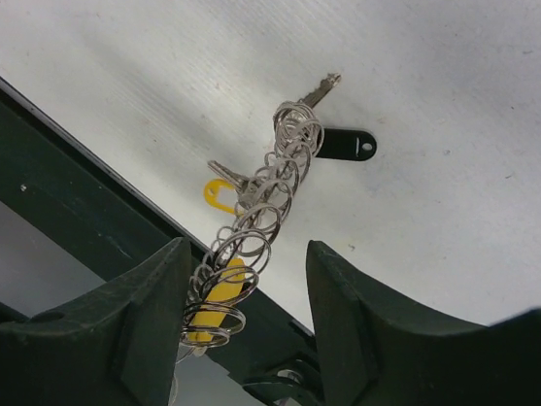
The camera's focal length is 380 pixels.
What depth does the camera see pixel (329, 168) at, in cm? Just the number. 26.4
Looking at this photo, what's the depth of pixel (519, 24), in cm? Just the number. 18.7
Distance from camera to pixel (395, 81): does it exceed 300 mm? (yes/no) No
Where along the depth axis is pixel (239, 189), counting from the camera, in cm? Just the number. 28.9
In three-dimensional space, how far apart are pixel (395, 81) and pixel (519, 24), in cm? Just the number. 6.1
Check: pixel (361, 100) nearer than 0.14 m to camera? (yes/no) No
